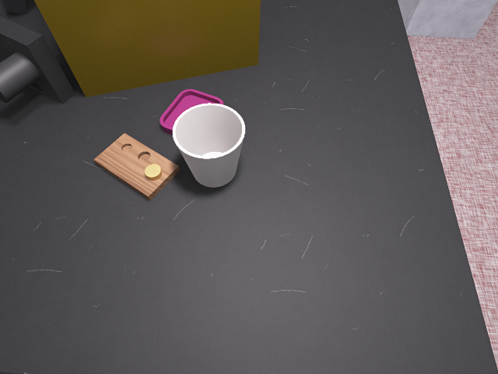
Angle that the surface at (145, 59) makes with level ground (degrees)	90 deg
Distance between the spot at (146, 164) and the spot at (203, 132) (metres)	0.087 m
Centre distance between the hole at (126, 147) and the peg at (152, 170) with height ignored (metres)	0.061 m
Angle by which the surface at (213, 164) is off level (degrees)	81 deg
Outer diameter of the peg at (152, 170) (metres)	0.020 m
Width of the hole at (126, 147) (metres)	0.014 m
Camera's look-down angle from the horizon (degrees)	58 deg
